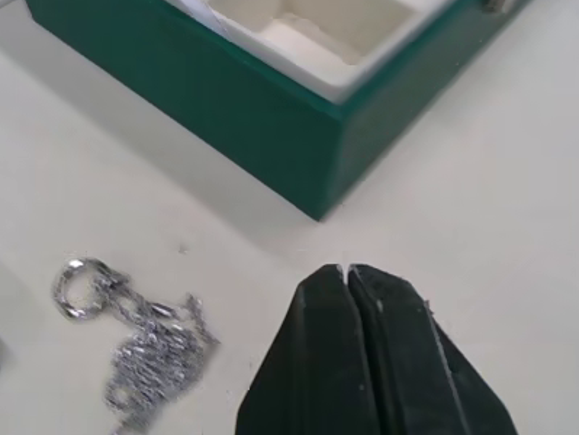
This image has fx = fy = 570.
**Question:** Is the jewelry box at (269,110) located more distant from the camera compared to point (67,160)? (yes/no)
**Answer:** no

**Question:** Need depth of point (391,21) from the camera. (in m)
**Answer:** The camera is 0.230 m from point (391,21).

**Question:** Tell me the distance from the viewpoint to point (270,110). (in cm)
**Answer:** Roughly 18.3 cm.

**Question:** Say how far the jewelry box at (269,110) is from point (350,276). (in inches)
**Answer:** It comes to 4.0 in.

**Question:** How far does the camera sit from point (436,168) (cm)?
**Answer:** The depth is 23.2 cm.

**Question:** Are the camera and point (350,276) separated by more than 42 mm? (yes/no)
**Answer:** yes

